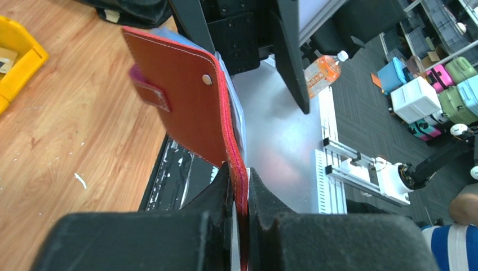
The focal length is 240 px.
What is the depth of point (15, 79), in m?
0.407
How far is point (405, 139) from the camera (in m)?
3.319
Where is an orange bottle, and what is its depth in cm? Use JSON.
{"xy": [322, 71], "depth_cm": 81.1}
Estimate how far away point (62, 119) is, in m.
0.454
